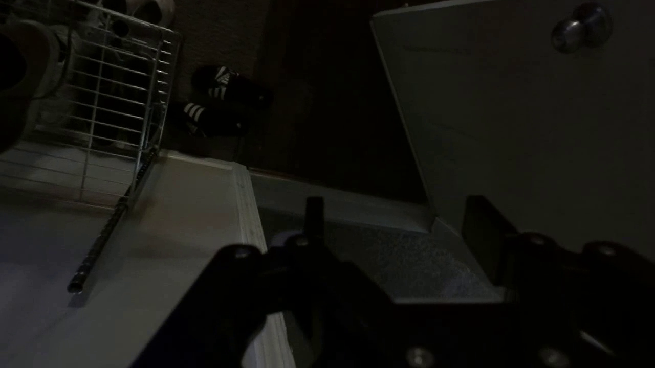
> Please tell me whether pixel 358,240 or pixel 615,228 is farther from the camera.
pixel 358,240
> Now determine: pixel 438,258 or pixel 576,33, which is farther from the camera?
pixel 438,258
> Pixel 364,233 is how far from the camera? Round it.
1.8 m
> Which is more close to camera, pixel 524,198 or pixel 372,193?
pixel 524,198
